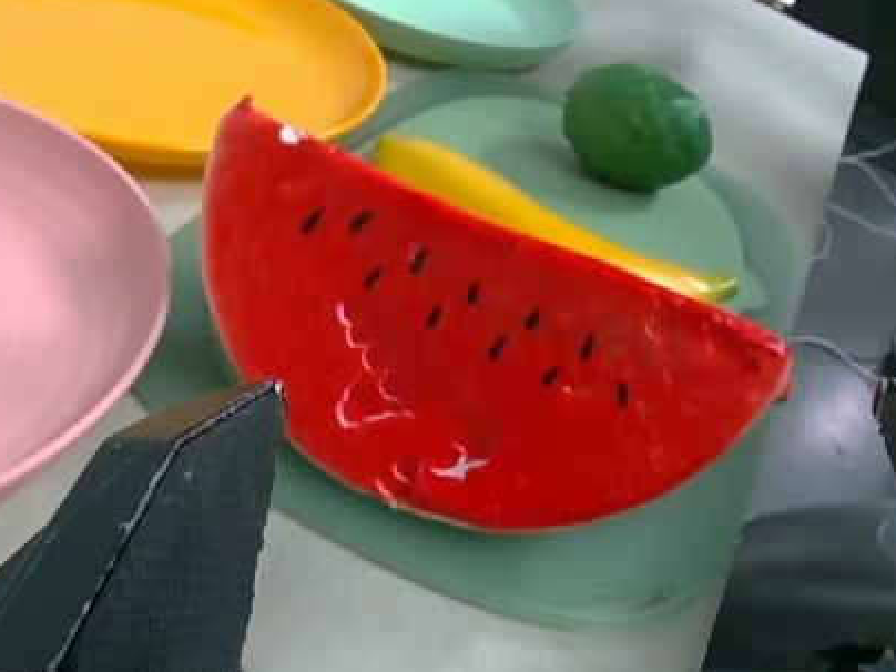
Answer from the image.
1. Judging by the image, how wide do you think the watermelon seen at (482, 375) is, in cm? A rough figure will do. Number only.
7
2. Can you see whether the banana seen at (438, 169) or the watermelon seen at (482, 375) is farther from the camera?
banana
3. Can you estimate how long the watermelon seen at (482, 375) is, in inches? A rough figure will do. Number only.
5
